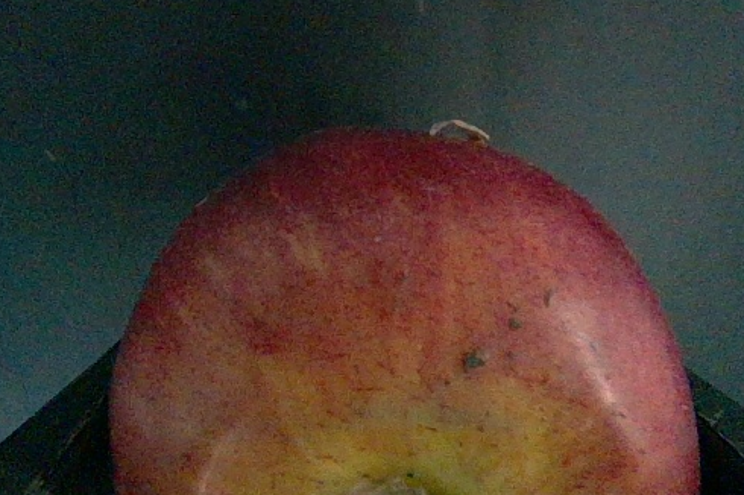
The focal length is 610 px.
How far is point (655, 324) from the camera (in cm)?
6.9
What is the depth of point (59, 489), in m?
0.063
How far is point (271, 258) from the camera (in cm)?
6.2
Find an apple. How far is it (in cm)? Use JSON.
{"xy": [403, 362], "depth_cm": 5.8}
